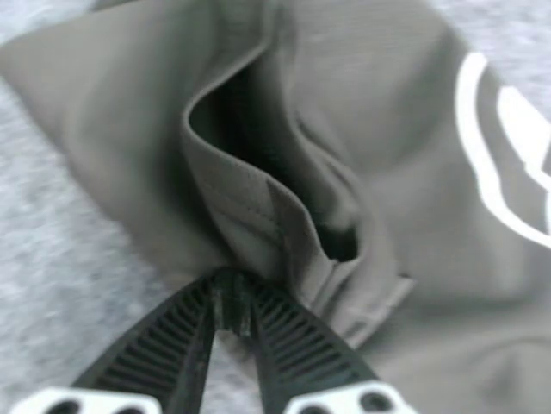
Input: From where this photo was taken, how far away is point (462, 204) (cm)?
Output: I'd say 13.5cm.
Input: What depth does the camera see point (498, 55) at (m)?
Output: About 0.158m from the camera.
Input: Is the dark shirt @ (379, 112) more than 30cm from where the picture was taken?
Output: No
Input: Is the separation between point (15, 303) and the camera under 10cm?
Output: No
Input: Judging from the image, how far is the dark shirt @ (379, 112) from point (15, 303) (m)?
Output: That's roughly 0.141m.
